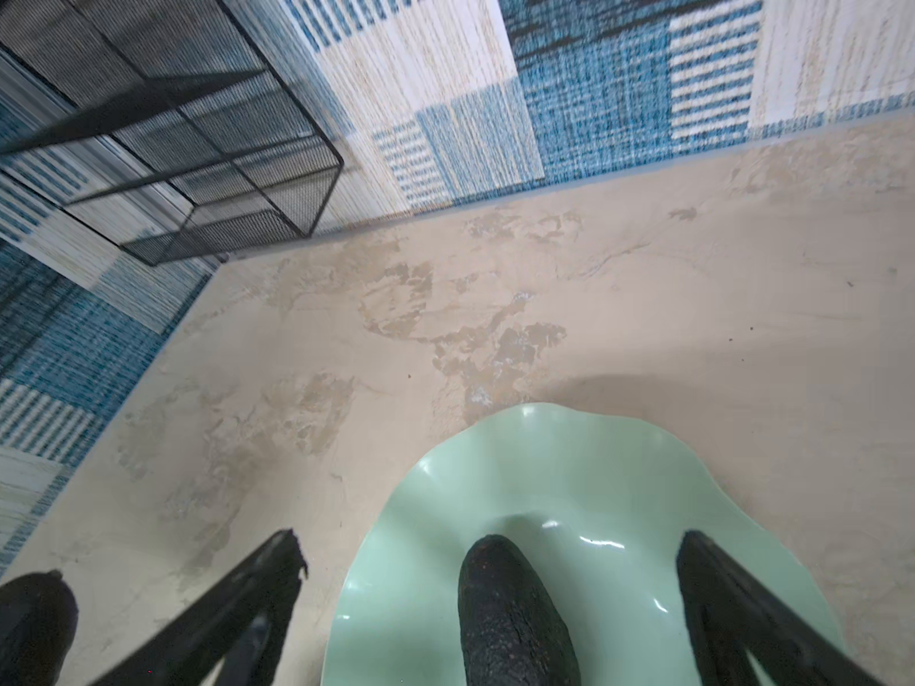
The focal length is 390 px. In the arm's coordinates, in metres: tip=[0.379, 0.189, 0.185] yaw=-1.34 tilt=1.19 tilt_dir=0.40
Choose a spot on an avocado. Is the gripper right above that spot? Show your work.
Avocado: pixel (516, 641)
Going straight down, the gripper lands at: (598, 623)
Offset right in the image ≈ -0.033 m
Offset up in the image ≈ -0.009 m
Image right, in the arm's axes = (cos(yaw), sin(yaw)) = (cos(-1.34), sin(-1.34)) = (0.229, -0.973)
Image up, in the arm's axes = (-sin(yaw), cos(yaw)) = (0.973, 0.229)
Move = offset right × image right + offset up × image up = -0.033 × (0.229, -0.973) + (-0.009) × (0.973, 0.229) = (-0.016, 0.030) m
New position = tip + move = (0.379, 0.189) + (-0.016, 0.030) = (0.363, 0.219) m
Length of the move = √((-0.016)² + 0.030²) = 0.034 m
Lined up (within 0.02 m)? 0.034 ≥ 0.02, so no
